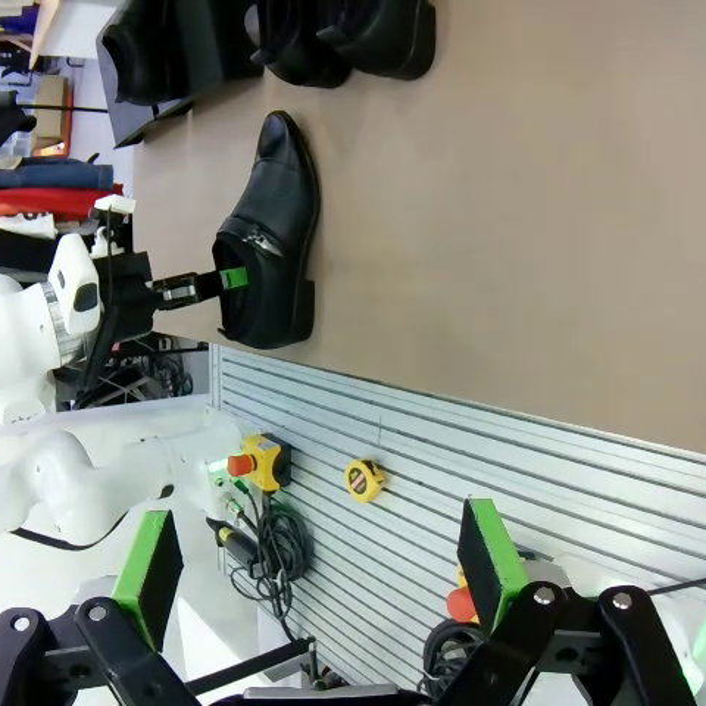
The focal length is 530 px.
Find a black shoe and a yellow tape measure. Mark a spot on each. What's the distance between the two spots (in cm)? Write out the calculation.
Black shoe: at (266, 236), depth ≈ 55.8 cm
Yellow tape measure: at (364, 477), depth ≈ 75.0 cm
Difference in the image plane ≈ 32.4 cm
Depth difference = 75.0 - 55.8 = 19.2 cm
Distance = sqrt(difference in the image plane^2 + depth difference^2) = sqrt(32.4^2 + 19.2^2) = 37.7 cm
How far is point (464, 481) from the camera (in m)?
0.63
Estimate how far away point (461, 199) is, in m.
0.43
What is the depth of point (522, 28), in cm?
34.7
